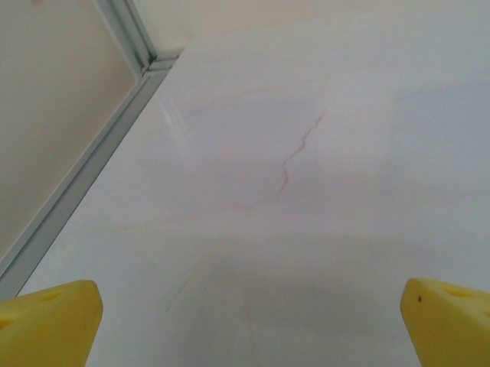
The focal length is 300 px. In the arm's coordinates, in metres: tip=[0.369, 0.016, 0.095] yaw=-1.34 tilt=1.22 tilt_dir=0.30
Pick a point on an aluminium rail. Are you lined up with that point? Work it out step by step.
Aluminium rail: at (91, 168)
Going straight down, the gripper lands at: (281, 361)
Error right in the image ≈ -0.194 m
Error up in the image ≈ 0.197 m
Image right, in the arm's axes = (cos(yaw), sin(yaw)) = (cos(-1.34), sin(-1.34)) = (0.229, -0.973)
Image up, in the arm's axes = (-sin(yaw), cos(yaw)) = (0.973, 0.229)
Move = error right * image right + error up * image up = -0.194 * (0.229, -0.973) + 0.197 * (0.973, 0.229) = (0.147, 0.234) m
New position = tip + move = (0.369, 0.016) + (0.147, 0.234) = (0.516, 0.250) m
Length of the move = sqrt(0.147^2 + 0.234^2) = 0.276 m
Lined up (within 0.02 m)? 0.276 >= 0.02, so no
